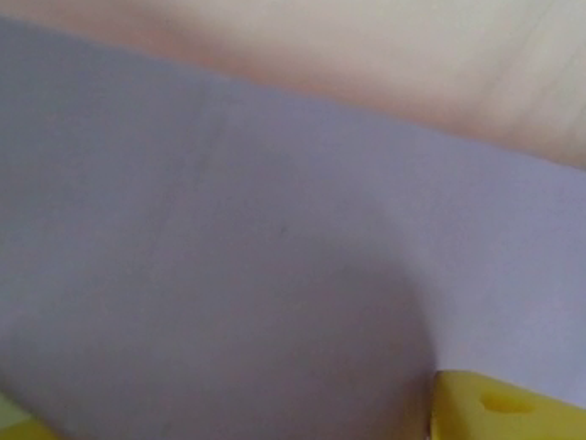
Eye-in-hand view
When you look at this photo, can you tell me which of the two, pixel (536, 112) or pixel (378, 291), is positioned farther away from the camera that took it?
Pixel (536, 112)
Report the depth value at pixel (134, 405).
Roughly 0.072 meters
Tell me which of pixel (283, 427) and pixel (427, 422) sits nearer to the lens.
Pixel (283, 427)
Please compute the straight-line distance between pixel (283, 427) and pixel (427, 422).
Roughly 0.031 meters
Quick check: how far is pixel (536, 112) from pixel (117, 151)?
Roughly 0.128 meters
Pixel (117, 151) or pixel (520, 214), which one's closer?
Pixel (117, 151)
